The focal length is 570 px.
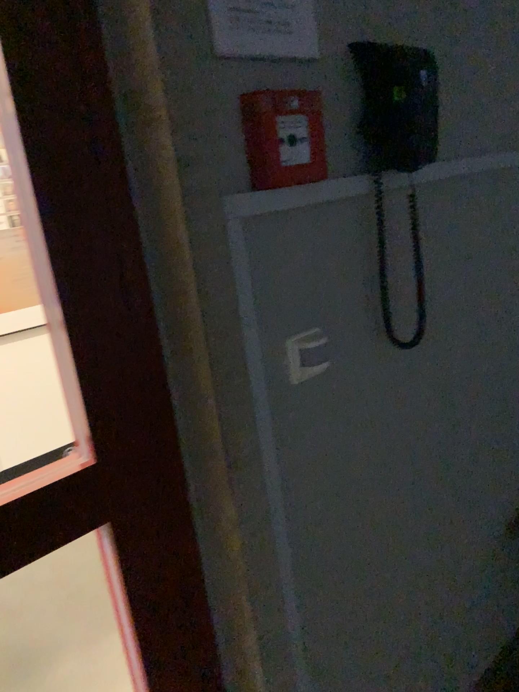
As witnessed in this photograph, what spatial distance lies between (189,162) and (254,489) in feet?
1.62

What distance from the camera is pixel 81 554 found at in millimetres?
2475

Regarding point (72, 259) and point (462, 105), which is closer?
point (72, 259)

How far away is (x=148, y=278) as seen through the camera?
2.66 feet

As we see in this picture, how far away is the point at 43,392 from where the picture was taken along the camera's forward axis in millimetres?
3576

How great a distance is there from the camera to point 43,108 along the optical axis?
69 cm

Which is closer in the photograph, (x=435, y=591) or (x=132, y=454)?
(x=132, y=454)

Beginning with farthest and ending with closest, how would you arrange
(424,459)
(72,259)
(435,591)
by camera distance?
(435,591) → (424,459) → (72,259)

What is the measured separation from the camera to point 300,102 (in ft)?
2.88

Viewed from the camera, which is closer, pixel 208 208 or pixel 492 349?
pixel 208 208

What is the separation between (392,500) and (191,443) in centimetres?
56

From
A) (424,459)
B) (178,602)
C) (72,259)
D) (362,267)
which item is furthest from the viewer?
(424,459)

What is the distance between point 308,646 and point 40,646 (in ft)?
4.48

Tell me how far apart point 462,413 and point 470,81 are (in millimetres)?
777

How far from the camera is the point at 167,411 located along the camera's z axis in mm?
856

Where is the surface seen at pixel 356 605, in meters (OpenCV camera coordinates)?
(0.20, 0.54, 1.17)

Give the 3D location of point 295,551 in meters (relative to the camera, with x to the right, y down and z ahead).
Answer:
(0.06, 0.38, 1.01)

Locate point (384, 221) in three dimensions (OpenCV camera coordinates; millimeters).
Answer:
(239, -222, 1092)

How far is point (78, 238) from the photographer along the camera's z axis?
74 centimetres

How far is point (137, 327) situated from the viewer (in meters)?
0.81

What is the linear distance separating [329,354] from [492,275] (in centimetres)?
60

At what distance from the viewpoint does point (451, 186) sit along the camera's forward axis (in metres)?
1.30

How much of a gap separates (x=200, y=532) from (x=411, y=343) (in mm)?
591
